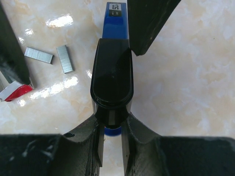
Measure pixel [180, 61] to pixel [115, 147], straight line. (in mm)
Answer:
Close to 154 millimetres.
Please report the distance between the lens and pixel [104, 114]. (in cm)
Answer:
Around 9.1 centimetres.
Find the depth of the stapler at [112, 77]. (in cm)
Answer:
Estimated at 9.3 centimetres.
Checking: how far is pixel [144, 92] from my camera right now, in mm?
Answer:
It's 203 millimetres away.
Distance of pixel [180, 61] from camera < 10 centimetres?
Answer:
No.
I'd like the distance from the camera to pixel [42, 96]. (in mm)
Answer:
I'd say 189 millimetres.
